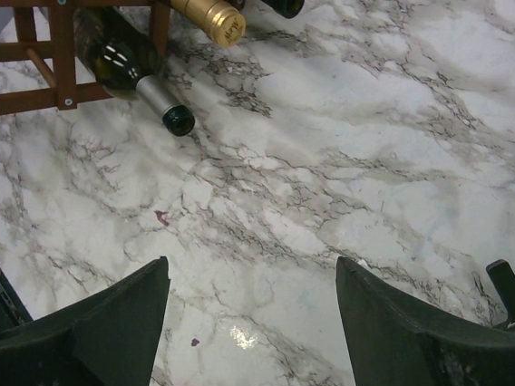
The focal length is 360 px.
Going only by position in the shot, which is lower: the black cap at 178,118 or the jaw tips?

the jaw tips

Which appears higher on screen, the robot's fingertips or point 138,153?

point 138,153

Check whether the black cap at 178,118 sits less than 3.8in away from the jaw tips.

no

